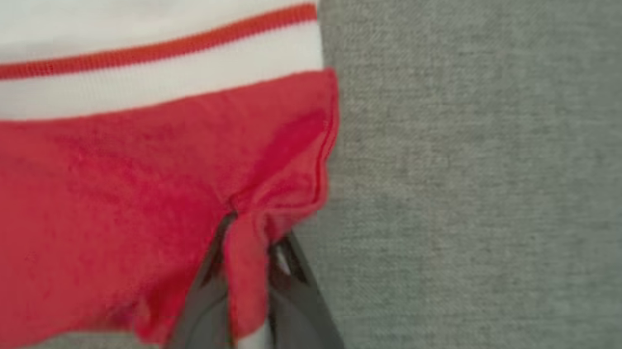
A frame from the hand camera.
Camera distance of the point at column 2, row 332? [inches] 3.5 in
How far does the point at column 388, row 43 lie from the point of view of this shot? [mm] 110 mm
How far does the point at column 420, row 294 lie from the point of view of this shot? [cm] 10.4 cm
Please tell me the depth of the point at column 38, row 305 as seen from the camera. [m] 0.089 m
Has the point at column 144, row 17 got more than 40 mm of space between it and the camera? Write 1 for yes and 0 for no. 1
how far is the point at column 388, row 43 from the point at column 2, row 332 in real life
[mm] 123 mm
